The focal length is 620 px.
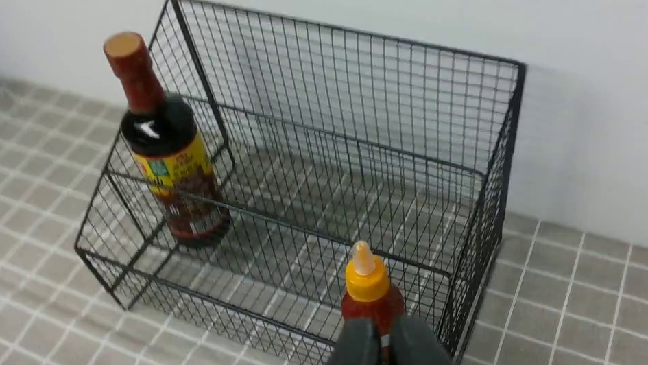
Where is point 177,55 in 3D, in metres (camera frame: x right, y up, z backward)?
(-0.170, 0.148, -0.737)

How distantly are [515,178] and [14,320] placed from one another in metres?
0.576

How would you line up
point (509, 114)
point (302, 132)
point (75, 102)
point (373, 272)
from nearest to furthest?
point (373, 272) < point (509, 114) < point (302, 132) < point (75, 102)

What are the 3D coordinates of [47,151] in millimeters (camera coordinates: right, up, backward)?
(-377, 42, -870)

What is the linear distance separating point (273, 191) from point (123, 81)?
294 mm

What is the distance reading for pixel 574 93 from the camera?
564 mm

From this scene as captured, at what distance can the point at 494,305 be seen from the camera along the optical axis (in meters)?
0.654

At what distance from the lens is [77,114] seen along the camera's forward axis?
0.912 meters

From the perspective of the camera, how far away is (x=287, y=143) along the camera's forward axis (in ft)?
2.465

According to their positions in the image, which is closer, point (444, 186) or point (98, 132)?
point (444, 186)

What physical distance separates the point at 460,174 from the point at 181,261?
0.339m

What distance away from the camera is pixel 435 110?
65.4 cm

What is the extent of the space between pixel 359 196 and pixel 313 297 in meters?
0.152

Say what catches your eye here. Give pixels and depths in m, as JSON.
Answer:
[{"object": "red sauce bottle", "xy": [367, 287], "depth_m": 0.460}]

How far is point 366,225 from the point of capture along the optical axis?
0.740 m

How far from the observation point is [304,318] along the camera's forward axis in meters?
0.656

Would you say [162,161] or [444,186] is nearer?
[162,161]

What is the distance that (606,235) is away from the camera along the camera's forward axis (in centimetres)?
69.8
